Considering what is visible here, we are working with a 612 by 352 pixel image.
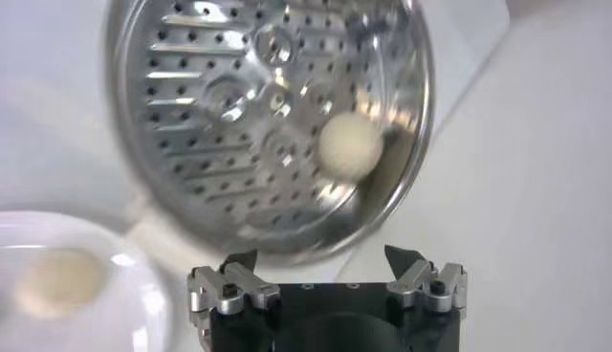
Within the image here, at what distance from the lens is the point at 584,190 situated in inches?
20.43

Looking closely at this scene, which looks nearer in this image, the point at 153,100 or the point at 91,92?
the point at 153,100

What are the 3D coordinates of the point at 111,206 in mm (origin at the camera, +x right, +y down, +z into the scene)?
(-251, 31, 398)

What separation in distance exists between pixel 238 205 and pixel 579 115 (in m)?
0.55

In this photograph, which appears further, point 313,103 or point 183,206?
point 313,103

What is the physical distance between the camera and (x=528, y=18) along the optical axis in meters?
0.69

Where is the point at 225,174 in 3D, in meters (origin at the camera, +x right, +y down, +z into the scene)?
(-0.083, -0.007, 0.314)

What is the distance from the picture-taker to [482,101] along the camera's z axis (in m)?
0.62

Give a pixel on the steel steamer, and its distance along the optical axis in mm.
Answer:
(191, 181), 300 mm

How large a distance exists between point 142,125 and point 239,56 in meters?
0.11

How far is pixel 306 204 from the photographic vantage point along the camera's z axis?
1.191 ft

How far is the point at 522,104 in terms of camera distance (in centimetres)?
55.8

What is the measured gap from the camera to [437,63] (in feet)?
2.02

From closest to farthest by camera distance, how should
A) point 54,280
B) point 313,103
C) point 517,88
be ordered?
point 313,103, point 54,280, point 517,88

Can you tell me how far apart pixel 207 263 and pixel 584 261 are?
0.71 meters

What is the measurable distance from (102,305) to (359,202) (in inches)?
13.91

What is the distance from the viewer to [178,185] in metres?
0.29

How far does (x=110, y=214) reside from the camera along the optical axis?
399mm
